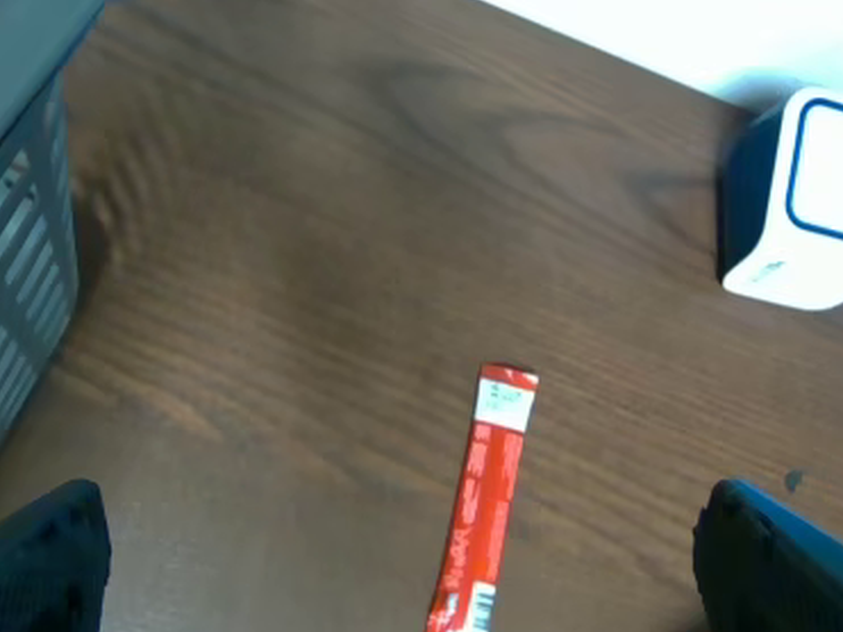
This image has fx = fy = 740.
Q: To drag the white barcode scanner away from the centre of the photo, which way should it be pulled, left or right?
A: Right.
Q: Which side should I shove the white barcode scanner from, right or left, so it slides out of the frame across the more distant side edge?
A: Right.
